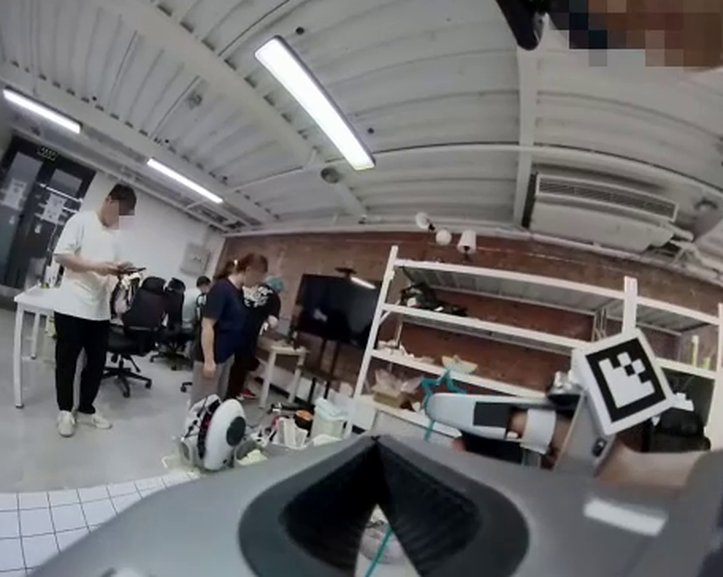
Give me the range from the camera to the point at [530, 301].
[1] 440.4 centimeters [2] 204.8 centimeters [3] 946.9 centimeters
[2]
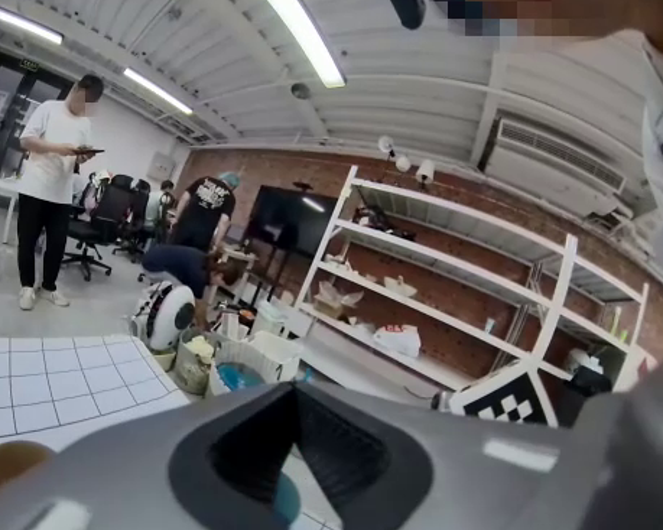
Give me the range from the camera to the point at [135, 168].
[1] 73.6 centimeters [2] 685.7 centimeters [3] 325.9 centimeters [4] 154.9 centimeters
[3]
